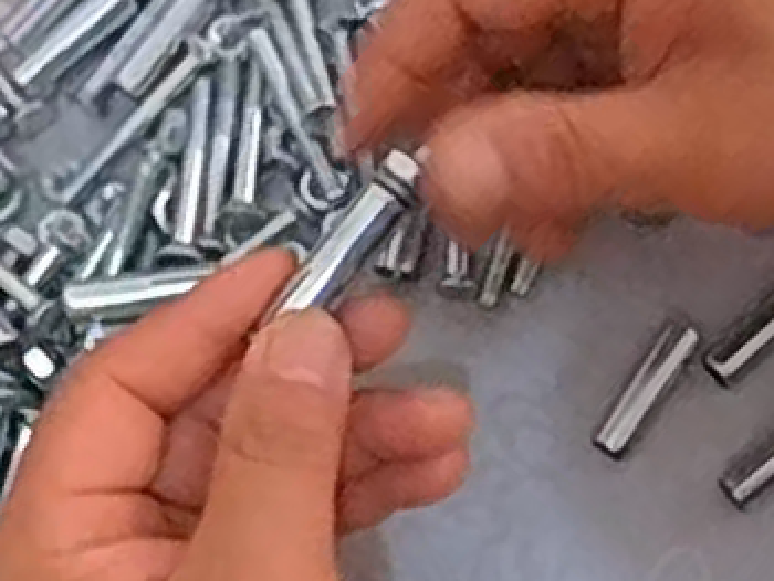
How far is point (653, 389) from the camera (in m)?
0.351
